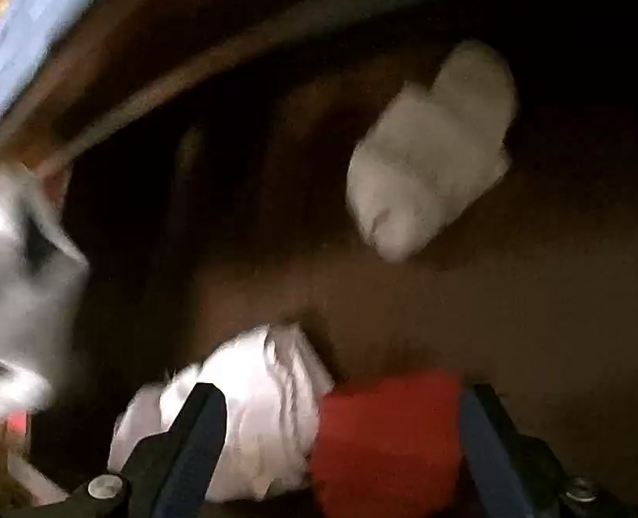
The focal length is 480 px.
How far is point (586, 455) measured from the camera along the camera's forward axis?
0.148 m

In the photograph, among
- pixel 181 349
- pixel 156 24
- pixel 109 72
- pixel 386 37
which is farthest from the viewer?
pixel 181 349

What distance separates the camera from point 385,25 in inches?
10.36

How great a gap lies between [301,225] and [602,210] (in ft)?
0.519

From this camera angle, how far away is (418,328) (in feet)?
0.683

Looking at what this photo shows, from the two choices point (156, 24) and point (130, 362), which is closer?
point (156, 24)

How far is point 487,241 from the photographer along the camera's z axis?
198mm

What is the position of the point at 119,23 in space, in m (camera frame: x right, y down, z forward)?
(-0.071, -0.082, 0.144)

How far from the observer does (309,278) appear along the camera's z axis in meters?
0.254

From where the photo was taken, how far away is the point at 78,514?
6.7cm

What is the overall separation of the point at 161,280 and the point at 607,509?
32.3cm

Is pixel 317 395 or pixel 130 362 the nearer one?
pixel 317 395

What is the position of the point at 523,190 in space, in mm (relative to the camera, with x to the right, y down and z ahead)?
(88, -30, 192)

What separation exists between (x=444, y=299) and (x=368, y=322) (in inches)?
1.58

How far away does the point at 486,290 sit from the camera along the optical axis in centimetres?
19.3

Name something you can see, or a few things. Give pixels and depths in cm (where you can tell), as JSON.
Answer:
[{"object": "white garment", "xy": [255, 395], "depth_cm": 21.1}, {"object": "red garment", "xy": [389, 448]}]

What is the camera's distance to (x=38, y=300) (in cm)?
14.0

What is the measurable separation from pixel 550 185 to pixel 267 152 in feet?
0.581
